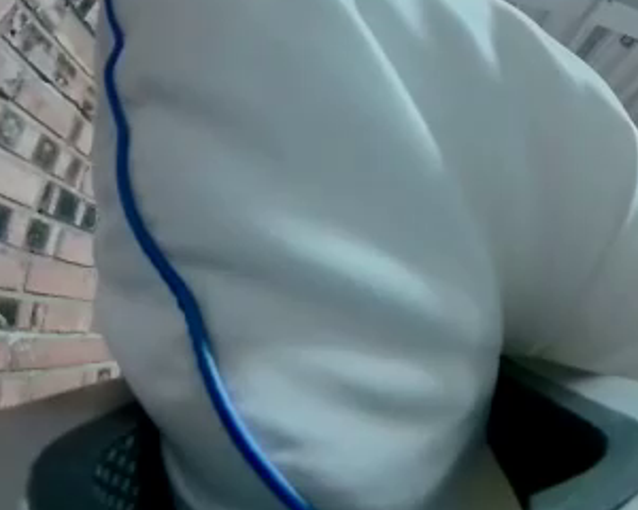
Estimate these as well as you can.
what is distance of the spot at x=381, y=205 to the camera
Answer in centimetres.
6.2 cm
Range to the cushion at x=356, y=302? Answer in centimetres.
6.0 cm
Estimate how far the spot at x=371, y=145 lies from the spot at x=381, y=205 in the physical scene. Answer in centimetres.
1.2 cm
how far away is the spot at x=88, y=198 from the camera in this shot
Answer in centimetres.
52.4 cm
